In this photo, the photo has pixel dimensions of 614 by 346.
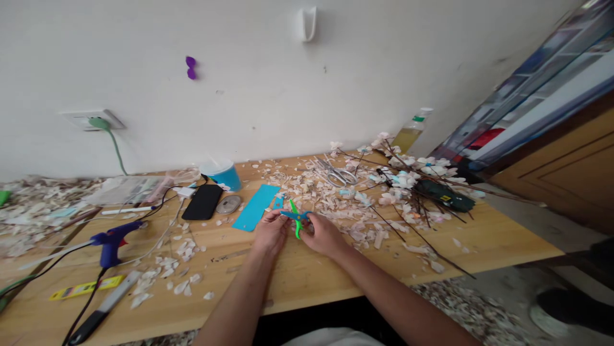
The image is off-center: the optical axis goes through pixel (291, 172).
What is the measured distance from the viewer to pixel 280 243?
13.99 inches

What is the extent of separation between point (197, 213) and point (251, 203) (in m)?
0.163

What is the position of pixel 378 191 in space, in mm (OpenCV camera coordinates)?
(288, 83, 503)

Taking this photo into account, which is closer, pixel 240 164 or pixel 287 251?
pixel 287 251

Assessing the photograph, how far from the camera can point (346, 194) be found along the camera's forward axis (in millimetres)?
491

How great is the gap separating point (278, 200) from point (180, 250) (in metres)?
0.298

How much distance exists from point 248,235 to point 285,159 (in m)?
0.411

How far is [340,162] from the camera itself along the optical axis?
64.6cm

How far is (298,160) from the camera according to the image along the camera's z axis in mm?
664

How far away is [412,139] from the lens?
59.3 centimetres

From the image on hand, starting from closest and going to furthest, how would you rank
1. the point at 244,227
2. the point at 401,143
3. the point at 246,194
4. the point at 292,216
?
the point at 292,216
the point at 244,227
the point at 246,194
the point at 401,143

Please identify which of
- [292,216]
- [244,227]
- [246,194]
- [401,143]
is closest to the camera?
[292,216]

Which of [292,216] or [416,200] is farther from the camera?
[416,200]

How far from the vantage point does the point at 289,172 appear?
0.607m

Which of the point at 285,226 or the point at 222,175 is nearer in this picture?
the point at 285,226

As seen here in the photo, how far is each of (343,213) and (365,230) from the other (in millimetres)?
75

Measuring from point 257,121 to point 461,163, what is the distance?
217.1 cm

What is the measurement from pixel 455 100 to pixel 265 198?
0.895 meters

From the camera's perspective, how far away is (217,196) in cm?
50.1

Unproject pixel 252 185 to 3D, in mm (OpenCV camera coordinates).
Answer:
(-142, 63, 560)

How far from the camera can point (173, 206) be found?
1.631ft

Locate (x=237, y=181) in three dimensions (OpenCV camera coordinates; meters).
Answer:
(-0.180, 0.041, 0.515)

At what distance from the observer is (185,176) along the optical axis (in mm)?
581
